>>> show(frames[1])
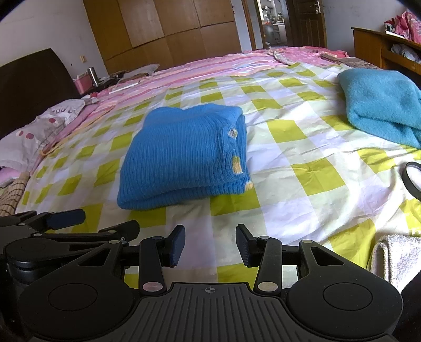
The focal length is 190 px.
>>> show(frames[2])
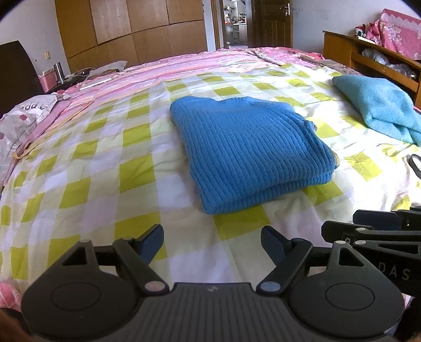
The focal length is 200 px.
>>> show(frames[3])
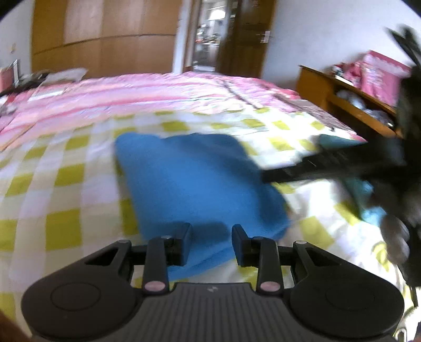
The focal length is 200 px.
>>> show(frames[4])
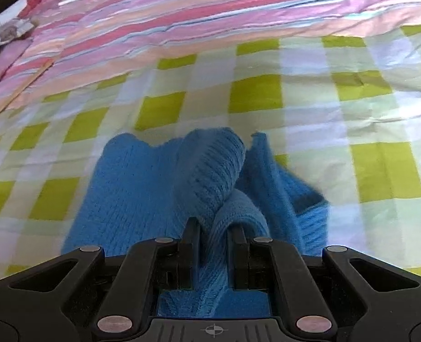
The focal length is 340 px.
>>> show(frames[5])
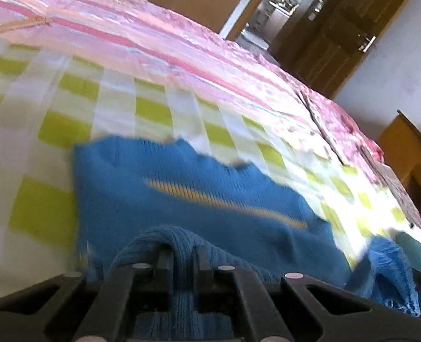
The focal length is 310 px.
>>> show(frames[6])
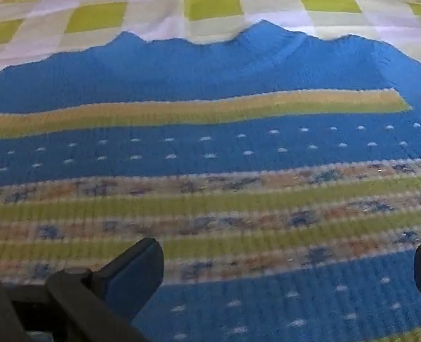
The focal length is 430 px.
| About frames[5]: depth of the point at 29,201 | 223 mm |
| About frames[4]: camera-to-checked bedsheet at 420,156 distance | 243 mm |
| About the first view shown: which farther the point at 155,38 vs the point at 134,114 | the point at 155,38 |
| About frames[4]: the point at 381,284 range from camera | 73 mm |
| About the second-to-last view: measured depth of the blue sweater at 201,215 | 309 mm |
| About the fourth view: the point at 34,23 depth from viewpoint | 881 mm |
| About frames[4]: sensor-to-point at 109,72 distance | 502 mm |
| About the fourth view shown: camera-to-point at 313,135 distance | 290 mm |
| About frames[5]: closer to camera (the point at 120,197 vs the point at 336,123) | the point at 120,197 |
